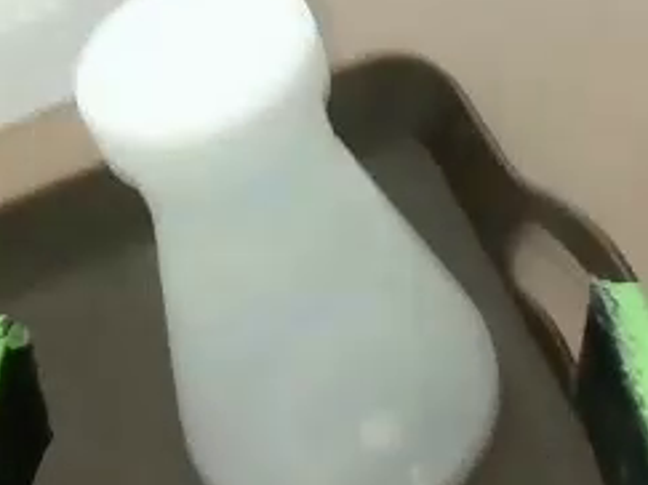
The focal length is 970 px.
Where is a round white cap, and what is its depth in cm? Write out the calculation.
Location: (204, 59)
Opposite edges: (78, 109), (312, 21)
Size in pixels = √((312 - 78)² + (109 - 21)²) = 250 px
True size ≈ 4.9 cm
Distance = focal length · true size / size in pixels = 970 · 4.9 / 250 = 19.0 cm
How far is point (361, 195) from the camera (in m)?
0.222
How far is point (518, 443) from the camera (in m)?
0.288
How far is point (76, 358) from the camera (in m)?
0.352
